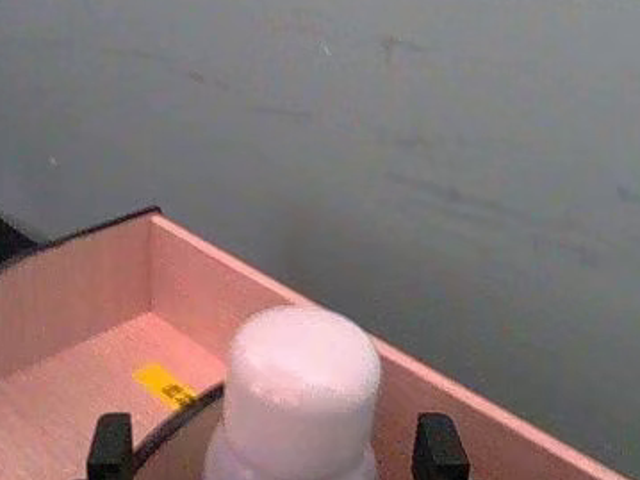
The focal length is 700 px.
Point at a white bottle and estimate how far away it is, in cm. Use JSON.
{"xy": [291, 466], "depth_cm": 15.4}
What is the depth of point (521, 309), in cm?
30.5
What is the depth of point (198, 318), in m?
0.324
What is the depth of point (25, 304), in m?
0.299
